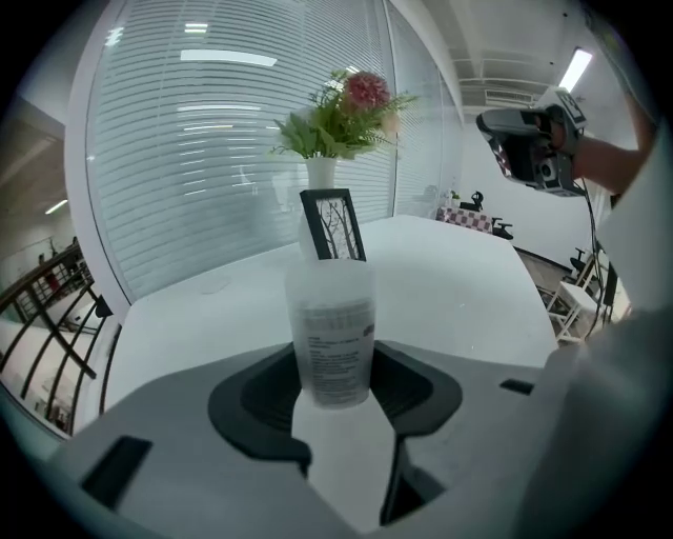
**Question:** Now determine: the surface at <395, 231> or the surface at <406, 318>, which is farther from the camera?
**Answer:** the surface at <395, 231>

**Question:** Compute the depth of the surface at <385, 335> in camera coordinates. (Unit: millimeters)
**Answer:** 174 millimetres

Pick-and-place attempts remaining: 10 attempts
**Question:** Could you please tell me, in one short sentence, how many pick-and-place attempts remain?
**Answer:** There are 10 attempts remaining.

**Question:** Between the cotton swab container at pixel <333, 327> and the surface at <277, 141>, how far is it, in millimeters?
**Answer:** 475 millimetres

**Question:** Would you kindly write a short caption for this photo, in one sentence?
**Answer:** A robotic gripper works at a white table decorated with flowers and a framed picture.

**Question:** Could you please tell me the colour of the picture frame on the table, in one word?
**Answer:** Black

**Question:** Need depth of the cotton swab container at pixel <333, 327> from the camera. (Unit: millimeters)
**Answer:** 64 millimetres

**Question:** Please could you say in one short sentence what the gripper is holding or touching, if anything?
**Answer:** The gripper is holding a translucent plastic container with printed text on it.

